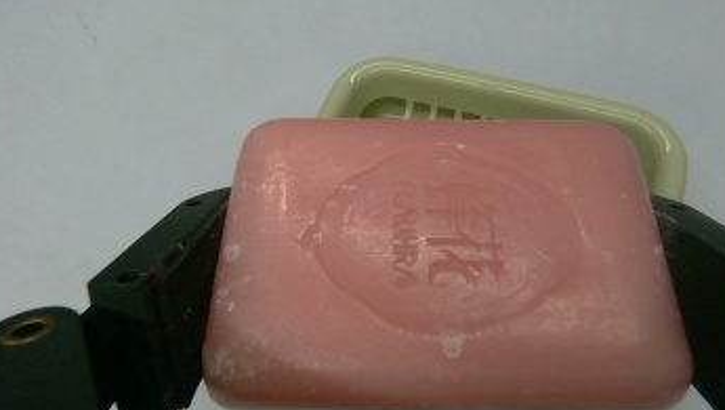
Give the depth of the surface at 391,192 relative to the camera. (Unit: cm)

7.5cm

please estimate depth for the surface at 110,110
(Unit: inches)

9.2in

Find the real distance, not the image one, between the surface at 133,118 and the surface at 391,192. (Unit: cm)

19.7cm

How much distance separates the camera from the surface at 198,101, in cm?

22.6cm

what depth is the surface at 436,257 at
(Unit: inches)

2.7in

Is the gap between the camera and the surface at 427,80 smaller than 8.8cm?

no

